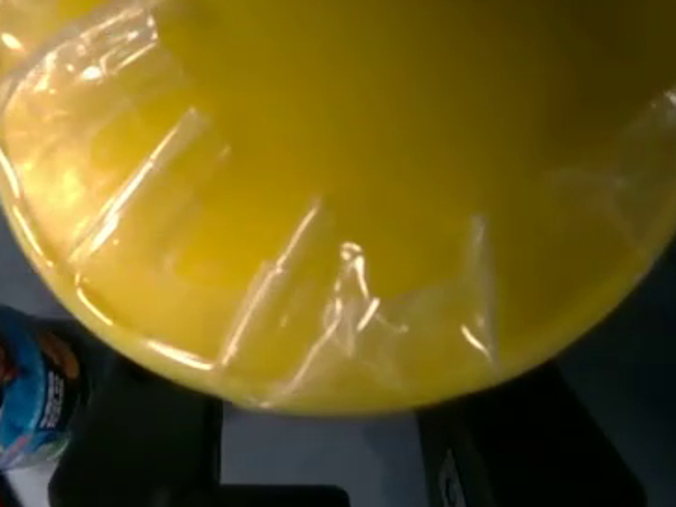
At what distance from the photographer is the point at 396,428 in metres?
0.256

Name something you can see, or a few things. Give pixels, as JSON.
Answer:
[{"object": "yellow lid", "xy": [346, 149]}]

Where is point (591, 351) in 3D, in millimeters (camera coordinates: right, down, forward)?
(103, 40, 270)

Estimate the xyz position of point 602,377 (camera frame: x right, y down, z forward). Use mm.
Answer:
(106, 50, 266)

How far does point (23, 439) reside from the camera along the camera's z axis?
211mm

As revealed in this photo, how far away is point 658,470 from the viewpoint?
0.256m

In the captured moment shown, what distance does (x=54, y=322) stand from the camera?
0.869ft

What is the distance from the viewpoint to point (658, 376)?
0.875 ft

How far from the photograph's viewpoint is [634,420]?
0.859 feet

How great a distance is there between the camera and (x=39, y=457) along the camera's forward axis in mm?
235

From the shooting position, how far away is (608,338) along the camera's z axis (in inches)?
10.68
